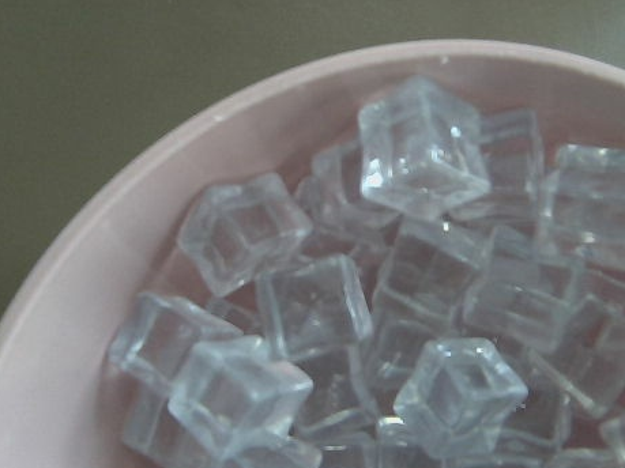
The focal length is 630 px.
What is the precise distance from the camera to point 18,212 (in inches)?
8.45

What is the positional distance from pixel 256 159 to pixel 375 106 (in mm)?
32

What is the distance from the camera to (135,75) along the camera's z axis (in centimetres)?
22.1

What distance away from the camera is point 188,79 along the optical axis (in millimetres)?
223

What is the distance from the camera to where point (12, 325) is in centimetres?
11.6

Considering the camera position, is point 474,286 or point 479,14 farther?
point 479,14

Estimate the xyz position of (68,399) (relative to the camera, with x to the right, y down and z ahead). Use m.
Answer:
(-0.057, 0.038, 0.149)

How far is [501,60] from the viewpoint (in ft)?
0.43

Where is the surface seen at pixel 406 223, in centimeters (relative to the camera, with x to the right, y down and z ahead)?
(2.4, -0.3, 15.9)

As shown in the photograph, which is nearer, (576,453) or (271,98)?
(271,98)

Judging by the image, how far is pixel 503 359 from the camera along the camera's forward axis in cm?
16.4

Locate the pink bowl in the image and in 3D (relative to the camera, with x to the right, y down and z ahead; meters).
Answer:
[63,328], at (-0.052, 0.020, 0.133)

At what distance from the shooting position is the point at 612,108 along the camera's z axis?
13.9 cm

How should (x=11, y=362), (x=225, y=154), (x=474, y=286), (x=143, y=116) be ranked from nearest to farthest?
(x=11, y=362) < (x=225, y=154) < (x=474, y=286) < (x=143, y=116)

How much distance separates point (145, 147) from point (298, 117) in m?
0.10

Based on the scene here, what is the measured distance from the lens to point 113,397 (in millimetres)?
167

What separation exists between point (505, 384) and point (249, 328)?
0.07 meters

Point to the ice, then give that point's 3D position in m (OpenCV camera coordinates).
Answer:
(428, 151), at (0.024, -0.017, 0.132)

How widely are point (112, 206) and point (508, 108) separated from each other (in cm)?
9.1
